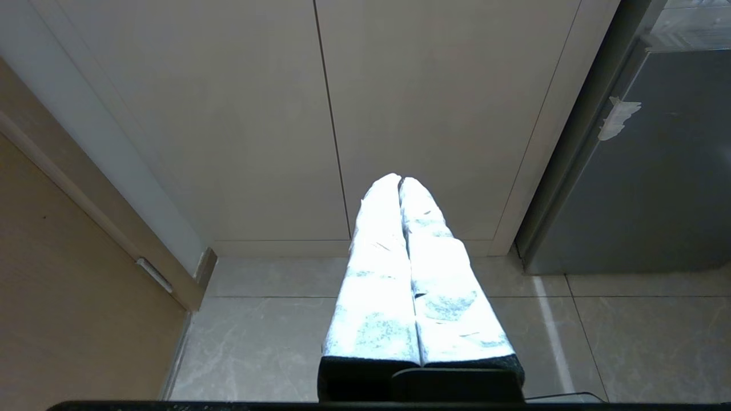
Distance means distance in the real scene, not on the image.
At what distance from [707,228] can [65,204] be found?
5.019 feet

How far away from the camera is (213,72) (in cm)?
76.6

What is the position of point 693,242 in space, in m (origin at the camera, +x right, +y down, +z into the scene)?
(0.920, 0.090, 1.037)

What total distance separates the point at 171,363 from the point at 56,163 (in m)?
0.679

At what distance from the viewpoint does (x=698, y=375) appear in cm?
101.4

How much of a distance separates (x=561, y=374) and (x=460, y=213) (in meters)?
0.532

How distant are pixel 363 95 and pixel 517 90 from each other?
1.064 feet

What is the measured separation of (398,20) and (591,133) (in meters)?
0.463

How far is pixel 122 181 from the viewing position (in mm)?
889

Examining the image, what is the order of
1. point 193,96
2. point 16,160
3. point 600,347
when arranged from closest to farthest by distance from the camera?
1. point 16,160
2. point 193,96
3. point 600,347

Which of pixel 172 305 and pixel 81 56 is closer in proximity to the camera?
pixel 81 56

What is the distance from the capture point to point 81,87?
0.766 metres

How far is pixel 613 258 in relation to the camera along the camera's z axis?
1116 millimetres

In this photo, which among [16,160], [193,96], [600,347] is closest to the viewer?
[16,160]

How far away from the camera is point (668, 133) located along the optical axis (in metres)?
0.731

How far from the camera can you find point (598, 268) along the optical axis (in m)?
1.165

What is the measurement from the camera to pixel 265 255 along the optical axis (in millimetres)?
1344

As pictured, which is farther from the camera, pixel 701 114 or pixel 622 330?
pixel 622 330

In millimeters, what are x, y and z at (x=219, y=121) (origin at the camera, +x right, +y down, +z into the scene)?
(-346, -210, 866)

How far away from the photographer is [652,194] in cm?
87.5

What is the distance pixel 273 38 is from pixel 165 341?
0.895 m

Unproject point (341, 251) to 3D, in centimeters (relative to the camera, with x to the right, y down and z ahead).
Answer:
(-8.9, 14.1, 129.6)

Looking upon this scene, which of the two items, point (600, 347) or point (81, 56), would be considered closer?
point (81, 56)
